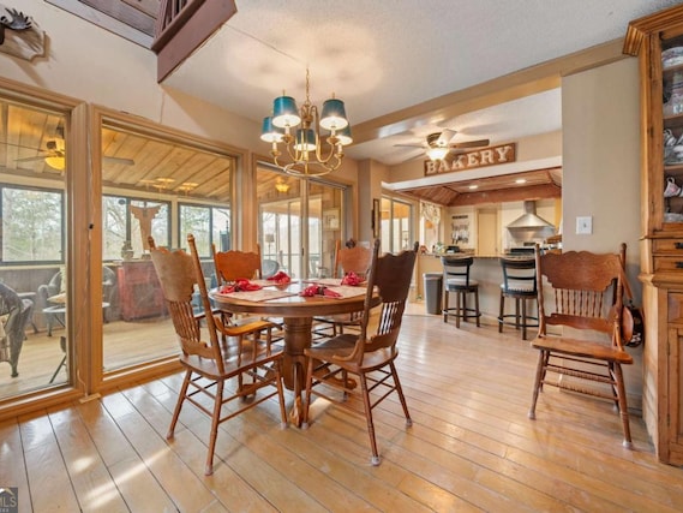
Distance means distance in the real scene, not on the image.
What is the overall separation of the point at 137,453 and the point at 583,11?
142 inches

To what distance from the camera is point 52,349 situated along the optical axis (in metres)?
2.18

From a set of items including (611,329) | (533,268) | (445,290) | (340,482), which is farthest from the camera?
(445,290)

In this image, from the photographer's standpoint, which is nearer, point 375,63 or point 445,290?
point 375,63

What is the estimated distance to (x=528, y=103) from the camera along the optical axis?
3.30m

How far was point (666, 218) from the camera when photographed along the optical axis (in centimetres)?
186

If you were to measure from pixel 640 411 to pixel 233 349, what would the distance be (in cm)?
265

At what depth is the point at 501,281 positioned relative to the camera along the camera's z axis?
4.41m

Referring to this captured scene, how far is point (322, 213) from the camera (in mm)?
4666

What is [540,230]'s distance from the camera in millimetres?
8019

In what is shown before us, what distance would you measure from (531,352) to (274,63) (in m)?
3.59

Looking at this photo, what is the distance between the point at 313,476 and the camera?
146cm

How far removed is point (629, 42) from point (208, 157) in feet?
11.1

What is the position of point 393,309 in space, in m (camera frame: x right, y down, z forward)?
(0.28, 0.30, 1.75)

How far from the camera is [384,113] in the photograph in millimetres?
3361

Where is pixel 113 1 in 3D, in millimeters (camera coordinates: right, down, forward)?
(-1750, -1945, 2275)

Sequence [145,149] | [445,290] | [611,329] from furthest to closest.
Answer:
[445,290], [145,149], [611,329]

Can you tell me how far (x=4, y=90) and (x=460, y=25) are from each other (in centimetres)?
292

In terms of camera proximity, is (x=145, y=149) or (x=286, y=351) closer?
(x=286, y=351)

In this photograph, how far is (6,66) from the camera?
5.94 ft

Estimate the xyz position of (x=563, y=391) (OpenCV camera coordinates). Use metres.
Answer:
(1.64, 1.00, 2.40)

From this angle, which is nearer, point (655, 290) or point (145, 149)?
point (655, 290)

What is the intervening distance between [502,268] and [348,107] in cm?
275
